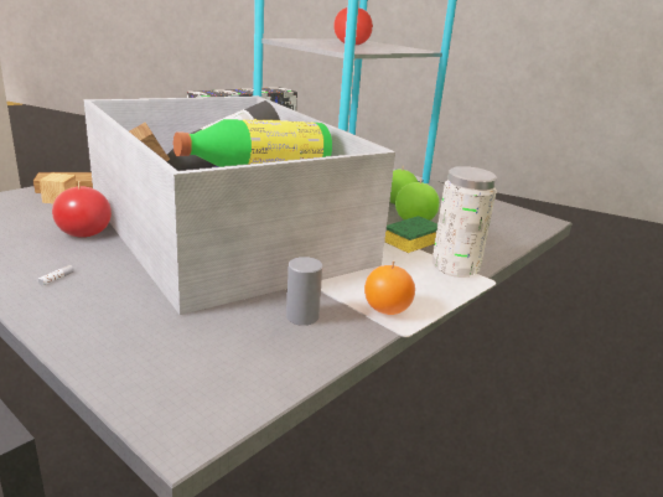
Query: Find the depth of the bottle at pixel (255, 141).
A: 0.73 m B: 1.41 m C: 0.38 m D: 0.20 m
Result: A
Query: Find the distance between the sponge at pixel (412, 234) and the camera.
A: 0.85 m B: 0.46 m C: 2.88 m D: 1.57 m
Result: A
Query: I need the actual distance from the bottle at pixel (255, 141) to the sponge at pixel (412, 234), not the on-screen one.
A: 0.14 m B: 0.28 m
Result: B
